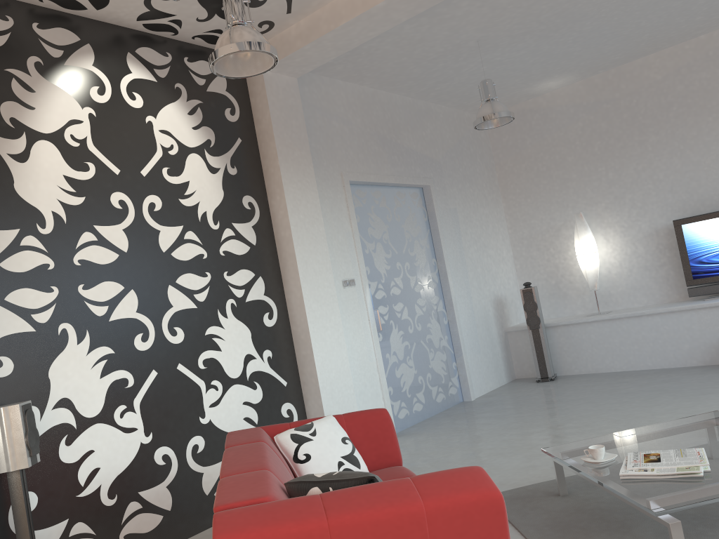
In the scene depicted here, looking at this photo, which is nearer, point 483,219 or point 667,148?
point 667,148

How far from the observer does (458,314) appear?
277 inches

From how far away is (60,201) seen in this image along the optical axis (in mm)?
3793

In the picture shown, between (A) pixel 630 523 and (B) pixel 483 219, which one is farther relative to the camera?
(B) pixel 483 219

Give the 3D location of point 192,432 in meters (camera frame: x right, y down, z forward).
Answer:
(-1.13, 1.10, 4.20)

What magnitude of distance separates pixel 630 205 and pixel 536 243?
1.25 metres

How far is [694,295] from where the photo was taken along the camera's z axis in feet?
22.5

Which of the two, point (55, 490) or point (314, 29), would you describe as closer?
point (55, 490)

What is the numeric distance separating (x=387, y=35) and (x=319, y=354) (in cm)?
275

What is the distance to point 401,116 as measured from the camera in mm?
6911

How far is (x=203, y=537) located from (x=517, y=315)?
5.33 metres

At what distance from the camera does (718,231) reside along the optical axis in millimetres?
6656

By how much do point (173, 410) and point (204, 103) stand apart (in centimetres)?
231

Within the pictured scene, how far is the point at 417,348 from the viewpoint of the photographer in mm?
6514

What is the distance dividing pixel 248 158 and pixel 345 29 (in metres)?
1.27

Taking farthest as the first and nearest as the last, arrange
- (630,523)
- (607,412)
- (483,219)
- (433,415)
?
(483,219) → (433,415) → (607,412) → (630,523)

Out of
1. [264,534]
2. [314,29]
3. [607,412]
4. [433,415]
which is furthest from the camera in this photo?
[433,415]

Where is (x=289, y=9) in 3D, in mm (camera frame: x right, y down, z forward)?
(-510, -1901, 4550)

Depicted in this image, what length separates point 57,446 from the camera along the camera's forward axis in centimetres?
353

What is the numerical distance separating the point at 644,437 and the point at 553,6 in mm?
3731

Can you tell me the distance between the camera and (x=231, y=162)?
489cm

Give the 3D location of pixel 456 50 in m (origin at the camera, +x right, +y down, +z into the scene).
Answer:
(0.92, -2.09, 5.93)

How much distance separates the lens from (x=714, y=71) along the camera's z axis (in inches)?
267
